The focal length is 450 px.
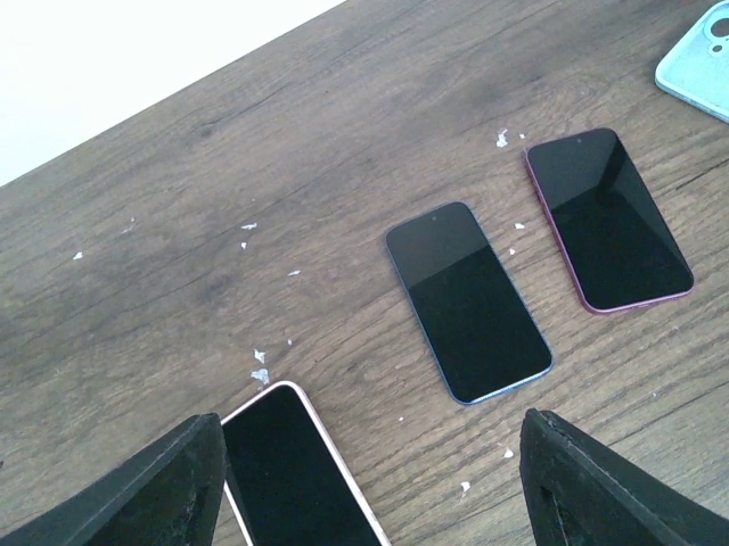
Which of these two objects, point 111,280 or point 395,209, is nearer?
point 395,209

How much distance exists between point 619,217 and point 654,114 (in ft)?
0.361

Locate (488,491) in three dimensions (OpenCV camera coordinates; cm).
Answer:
(7.3, 13.1, 27.0)

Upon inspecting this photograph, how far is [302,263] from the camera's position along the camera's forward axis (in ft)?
1.226

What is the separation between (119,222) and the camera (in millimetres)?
447

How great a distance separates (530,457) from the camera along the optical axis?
8.9 cm

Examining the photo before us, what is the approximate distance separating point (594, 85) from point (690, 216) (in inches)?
5.71

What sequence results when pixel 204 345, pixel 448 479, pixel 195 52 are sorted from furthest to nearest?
1. pixel 195 52
2. pixel 204 345
3. pixel 448 479

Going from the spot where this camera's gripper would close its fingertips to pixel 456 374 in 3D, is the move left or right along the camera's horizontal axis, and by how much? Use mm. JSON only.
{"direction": "right", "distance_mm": 58}

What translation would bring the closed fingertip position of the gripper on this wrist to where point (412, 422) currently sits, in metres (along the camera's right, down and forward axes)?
(0.029, 0.063, 0.203)

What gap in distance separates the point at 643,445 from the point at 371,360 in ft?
0.579

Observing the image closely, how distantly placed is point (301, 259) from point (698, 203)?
302mm

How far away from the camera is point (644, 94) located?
368 millimetres

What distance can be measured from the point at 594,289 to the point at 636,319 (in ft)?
0.105

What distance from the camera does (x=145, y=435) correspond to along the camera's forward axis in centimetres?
33.9

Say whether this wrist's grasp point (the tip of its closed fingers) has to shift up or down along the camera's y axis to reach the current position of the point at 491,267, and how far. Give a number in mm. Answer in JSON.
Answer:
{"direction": "up", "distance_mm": 41}

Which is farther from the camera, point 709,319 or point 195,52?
point 195,52

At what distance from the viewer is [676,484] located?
0.249 m

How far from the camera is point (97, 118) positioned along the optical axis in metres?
0.508

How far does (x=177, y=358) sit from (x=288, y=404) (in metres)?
0.115

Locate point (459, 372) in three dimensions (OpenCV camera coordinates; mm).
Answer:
(61, 64, 299)

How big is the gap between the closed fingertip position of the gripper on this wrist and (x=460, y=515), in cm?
21.2

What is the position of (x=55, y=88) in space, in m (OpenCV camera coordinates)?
(-0.331, -0.200, 0.466)

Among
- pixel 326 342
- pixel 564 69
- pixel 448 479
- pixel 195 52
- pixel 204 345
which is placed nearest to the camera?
pixel 448 479

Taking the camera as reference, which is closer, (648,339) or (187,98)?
(648,339)

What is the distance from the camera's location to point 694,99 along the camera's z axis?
1.143ft

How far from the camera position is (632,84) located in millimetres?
375
